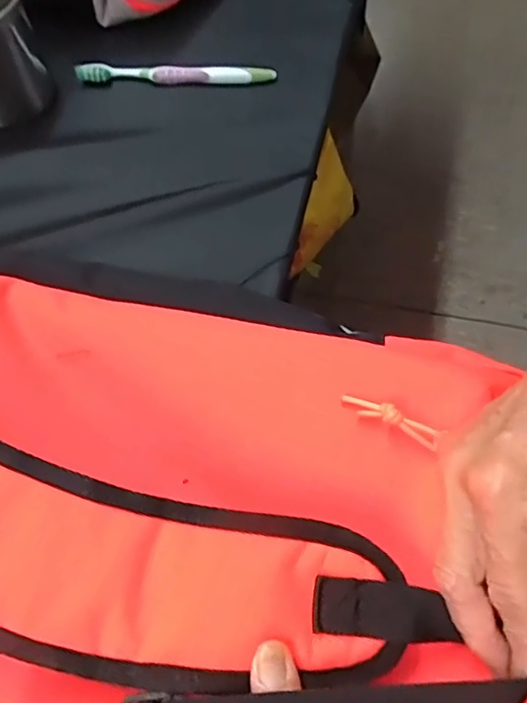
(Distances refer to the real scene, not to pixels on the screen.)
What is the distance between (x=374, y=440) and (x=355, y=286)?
1.029 meters

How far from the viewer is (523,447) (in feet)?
0.742

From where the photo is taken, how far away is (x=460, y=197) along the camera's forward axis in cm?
145.0

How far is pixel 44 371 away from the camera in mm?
359

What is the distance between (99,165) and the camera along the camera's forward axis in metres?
0.512

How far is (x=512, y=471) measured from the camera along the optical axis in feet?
0.719

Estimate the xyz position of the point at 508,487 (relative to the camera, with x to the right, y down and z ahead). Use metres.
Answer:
(0.095, 0.053, 0.218)

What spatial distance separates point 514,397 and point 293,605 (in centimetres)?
13.9

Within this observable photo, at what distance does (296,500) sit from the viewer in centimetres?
32.2

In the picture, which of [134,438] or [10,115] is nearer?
[134,438]

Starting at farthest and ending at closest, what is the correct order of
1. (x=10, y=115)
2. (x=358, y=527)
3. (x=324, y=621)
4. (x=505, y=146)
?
(x=505, y=146) > (x=10, y=115) > (x=358, y=527) > (x=324, y=621)

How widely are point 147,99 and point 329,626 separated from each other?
48.0 centimetres

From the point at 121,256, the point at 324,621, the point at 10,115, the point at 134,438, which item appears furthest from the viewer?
the point at 10,115

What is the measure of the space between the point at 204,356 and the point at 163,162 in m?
0.253

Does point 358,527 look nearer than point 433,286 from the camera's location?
Yes

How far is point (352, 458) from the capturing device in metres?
0.321

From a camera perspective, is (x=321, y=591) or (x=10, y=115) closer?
(x=321, y=591)

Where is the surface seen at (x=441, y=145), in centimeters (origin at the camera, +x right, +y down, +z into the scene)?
(46.0, -53.3, 144.9)

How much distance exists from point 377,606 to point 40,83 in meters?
0.521

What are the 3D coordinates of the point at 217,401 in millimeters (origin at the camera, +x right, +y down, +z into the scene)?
(-29, 31, 345)

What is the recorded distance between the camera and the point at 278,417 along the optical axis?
337 millimetres

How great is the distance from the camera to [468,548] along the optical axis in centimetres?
23.9

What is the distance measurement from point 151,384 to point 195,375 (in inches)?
1.12
